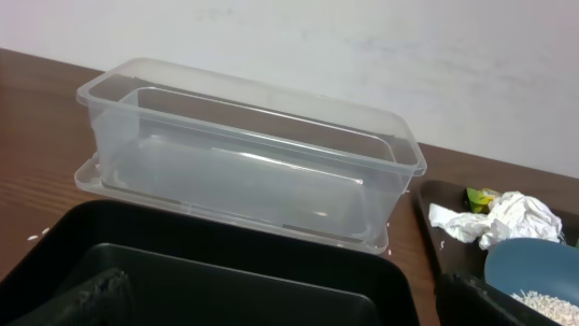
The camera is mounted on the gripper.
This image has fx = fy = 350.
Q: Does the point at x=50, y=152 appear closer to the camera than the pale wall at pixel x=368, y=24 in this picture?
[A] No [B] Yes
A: B
